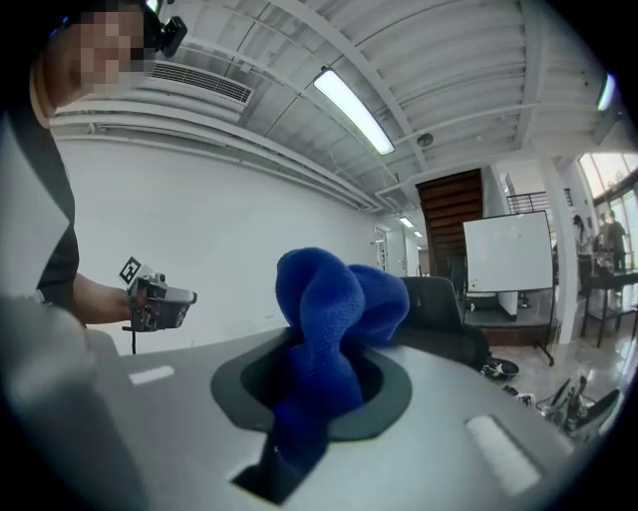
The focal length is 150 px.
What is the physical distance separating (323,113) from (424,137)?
1145mm

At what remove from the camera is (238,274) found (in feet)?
5.28

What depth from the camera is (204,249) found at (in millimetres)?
1385

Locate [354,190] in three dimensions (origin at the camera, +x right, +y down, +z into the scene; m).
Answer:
(0.658, -1.123, 2.522)

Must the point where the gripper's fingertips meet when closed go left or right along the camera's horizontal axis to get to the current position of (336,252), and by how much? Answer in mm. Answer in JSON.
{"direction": "right", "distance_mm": 364}

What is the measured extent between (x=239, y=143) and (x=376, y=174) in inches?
90.69

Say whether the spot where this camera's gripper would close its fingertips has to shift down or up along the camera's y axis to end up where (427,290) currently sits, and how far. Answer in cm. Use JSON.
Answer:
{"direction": "down", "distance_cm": 6.7}

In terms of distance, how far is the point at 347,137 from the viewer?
1.73 metres

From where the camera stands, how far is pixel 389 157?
2.08 metres

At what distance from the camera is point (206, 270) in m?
1.38

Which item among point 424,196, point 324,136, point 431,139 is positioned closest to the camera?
point 431,139

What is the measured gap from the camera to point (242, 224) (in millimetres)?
1691

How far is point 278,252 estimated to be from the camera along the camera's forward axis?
1981 mm

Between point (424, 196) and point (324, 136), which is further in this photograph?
point (424, 196)

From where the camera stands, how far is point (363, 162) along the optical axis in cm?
223.7

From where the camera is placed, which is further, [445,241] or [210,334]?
[445,241]

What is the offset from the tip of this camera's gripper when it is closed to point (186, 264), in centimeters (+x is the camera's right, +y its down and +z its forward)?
(-130.0, 5.9, 114.6)

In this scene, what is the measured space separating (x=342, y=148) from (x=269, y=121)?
3.500 feet

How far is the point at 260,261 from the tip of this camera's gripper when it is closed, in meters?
1.83

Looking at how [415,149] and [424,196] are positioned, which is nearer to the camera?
[415,149]

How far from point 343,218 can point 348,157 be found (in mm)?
1198

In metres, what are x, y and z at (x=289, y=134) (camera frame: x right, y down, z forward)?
(-0.355, -1.551, 1.658)

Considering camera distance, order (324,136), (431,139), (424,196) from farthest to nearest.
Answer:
(424,196) → (324,136) → (431,139)

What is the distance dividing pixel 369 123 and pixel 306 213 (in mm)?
1525

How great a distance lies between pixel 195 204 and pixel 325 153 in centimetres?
187.7

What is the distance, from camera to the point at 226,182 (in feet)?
5.17

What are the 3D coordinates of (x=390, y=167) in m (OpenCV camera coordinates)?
(1.296, -1.534, 2.327)
